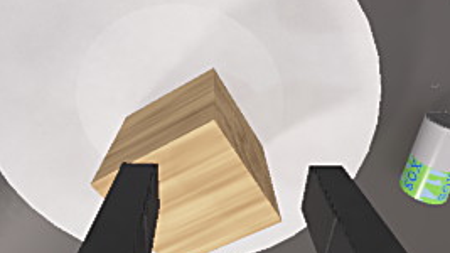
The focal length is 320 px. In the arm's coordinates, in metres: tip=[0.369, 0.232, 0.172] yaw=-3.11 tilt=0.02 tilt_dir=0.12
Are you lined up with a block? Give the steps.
Block: pixel (198, 169)
Going straight down, the gripper lands at: (223, 77)
Gap right in the picture: about -0.012 m
Gap up in the picture: about -0.017 m
Picture right, in the arm's axes = (cos(yaw), sin(yaw)) = (cos(-3.11), sin(-3.11)) = (-1.000, -0.032)
Picture up, in the arm's axes = (-sin(yaw), cos(yaw)) = (0.032, -1.000)
Move = gap right * picture right + gap up * picture up = -0.012 * (-1.000, -0.032) + (-0.017) * (0.032, -1.000) = (0.011, 0.017) m
Target = tip + move = (0.369, 0.232) + (0.011, 0.017) = (0.380, 0.249) m
Distance to move = sqrt(0.011^2 + 0.017^2) = 0.02025 m
Lined up (within 0.02 m)? 0.02025 >= 0.02, so no
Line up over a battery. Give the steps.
Battery: pixel (437, 156)
Going straight down, the gripper lands at: (223, 77)
Gap right in the picture: about 0.122 m
Gap up in the picture: about -0.036 m
Picture right, in the arm's axes = (cos(yaw), sin(yaw)) = (cos(-3.11), sin(-3.11)) = (-1.000, -0.032)
Picture up, in the arm's axes = (-sin(yaw), cos(yaw)) = (0.032, -1.000)
Move = gap right * picture right + gap up * picture up = 0.122 * (-1.000, -0.032) + (-0.036) * (0.032, -1.000) = (-0.123, 0.032) m
Target = tip + move = (0.369, 0.232) + (-0.123, 0.032) = (0.246, 0.264) m
Distance to move = sqrt((-0.123)^2 + 0.032^2) = 0.127 m
Lined up to begin with (within 0.02 m)? 0.127 >= 0.02, so no
